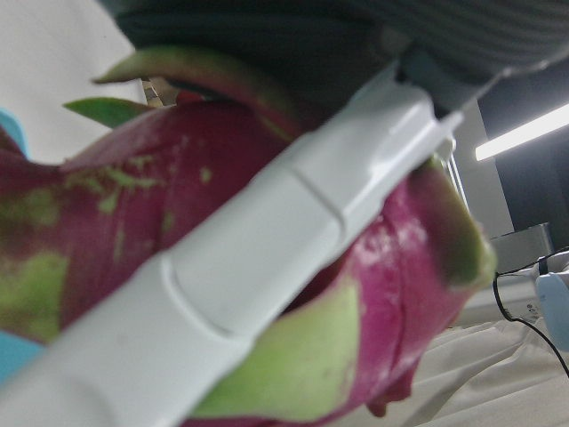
The camera sees the dragon fruit seen at x=134, y=205 at a depth of 7.8cm.
The spot at x=316, y=313 sits 7.4cm from the camera.
As far as I can tell, the spot at x=211, y=304 is 5.6cm from the camera.
The spot at x=222, y=22 and the spot at x=140, y=350 differ in depth, and the closer of them is the spot at x=140, y=350.
From where the picture was taken, the spot at x=460, y=73 is about 7.3cm away.
The distance between the camera and the spot at x=363, y=354 comes out to 8.1cm.
From the viewpoint of this photo, the spot at x=177, y=28 is 9.1cm away.
